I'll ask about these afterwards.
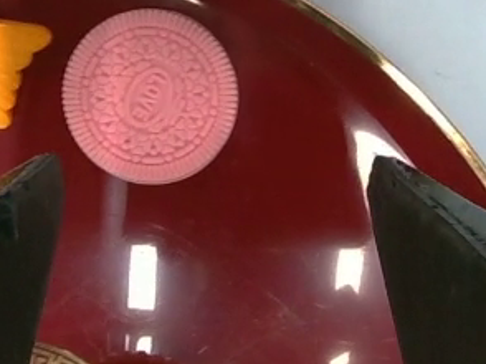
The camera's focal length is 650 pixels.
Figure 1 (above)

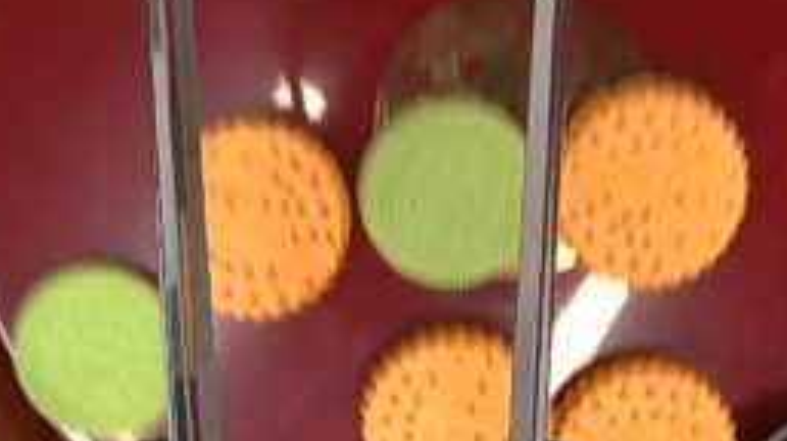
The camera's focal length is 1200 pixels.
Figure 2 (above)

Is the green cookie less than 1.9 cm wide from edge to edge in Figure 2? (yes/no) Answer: no
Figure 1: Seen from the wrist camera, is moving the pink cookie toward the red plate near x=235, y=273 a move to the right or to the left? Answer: right
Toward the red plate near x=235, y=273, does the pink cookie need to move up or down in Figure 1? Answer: down
